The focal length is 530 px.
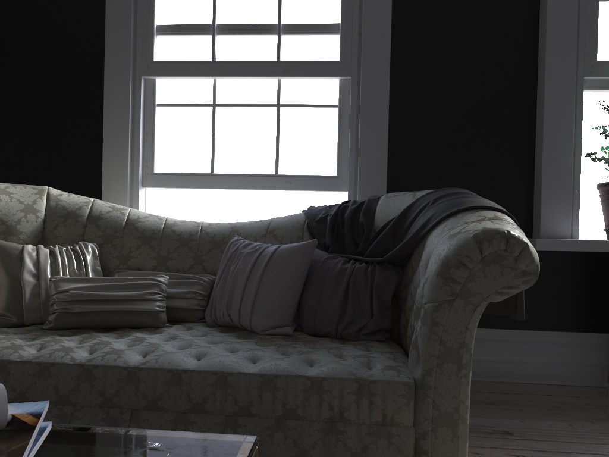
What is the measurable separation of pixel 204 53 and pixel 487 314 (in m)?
2.48

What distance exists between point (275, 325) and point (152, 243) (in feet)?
3.05

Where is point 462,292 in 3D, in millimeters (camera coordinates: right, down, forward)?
(522, 176, 1743)

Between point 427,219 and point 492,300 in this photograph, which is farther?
point 427,219

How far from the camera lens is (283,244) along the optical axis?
277cm

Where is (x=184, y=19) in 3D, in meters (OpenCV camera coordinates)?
(-0.79, -1.43, 3.44)

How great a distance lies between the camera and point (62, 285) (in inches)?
94.0

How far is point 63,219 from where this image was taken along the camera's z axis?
2831 mm

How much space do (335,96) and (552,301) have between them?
190 cm

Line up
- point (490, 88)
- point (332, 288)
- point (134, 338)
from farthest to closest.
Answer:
1. point (490, 88)
2. point (332, 288)
3. point (134, 338)

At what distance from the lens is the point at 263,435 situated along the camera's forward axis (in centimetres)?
182

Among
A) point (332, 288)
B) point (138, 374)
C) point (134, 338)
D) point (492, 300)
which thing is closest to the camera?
point (492, 300)

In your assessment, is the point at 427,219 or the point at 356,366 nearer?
the point at 356,366

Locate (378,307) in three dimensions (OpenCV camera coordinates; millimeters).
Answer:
(320, 295, 2279)

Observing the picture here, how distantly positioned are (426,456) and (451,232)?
0.78 metres

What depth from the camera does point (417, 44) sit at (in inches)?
134

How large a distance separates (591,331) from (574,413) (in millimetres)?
760

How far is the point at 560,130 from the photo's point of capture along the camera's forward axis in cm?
319

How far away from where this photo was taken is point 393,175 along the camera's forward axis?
342 cm

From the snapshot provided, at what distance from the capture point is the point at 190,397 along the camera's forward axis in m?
1.84

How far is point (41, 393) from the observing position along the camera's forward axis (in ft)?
6.22

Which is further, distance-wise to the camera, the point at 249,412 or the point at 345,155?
the point at 345,155

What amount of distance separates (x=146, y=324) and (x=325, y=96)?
1.87 metres
